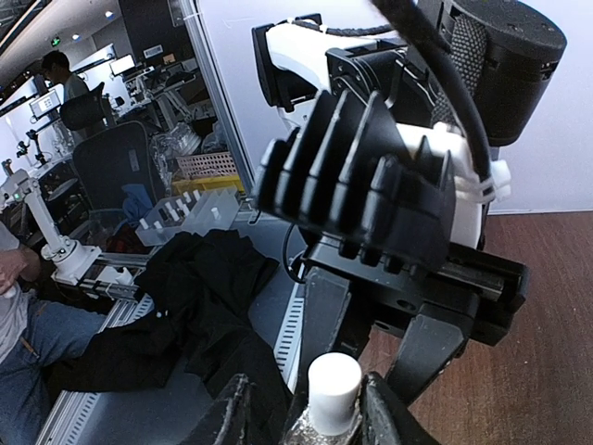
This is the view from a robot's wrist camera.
In this image, which is closer: the surface at x=157, y=290 or the surface at x=97, y=260?
[A] the surface at x=157, y=290
[B] the surface at x=97, y=260
[A] the surface at x=157, y=290
So how far is the surface at x=332, y=337 from the surface at x=97, y=260?
[A] 23 inches
[B] 38 inches
[C] 9 inches
[D] 14 inches
[B] 38 inches
Tell me how far it is between the surface at x=173, y=431 and the surface at x=141, y=83.
[A] 155 inches
[B] 558 inches
[C] 1060 inches
[D] 294 inches
[A] 155 inches
Using depth, how far is the surface at x=284, y=372 from the surface at x=157, y=290?
[A] 21 inches
[B] 14 inches
[B] 14 inches
Depth estimate for the surface at x=297, y=274, please.
[A] 17 inches
[B] 25 inches
[B] 25 inches
Could you estimate how far the surface at x=173, y=431 is from the camera?
[A] 16 inches
[B] 31 inches
[A] 16 inches
Compare the depth of the surface at x=332, y=337 and the surface at x=284, y=372; which is closer to the camera?
[A] the surface at x=332, y=337
[B] the surface at x=284, y=372
[A] the surface at x=332, y=337
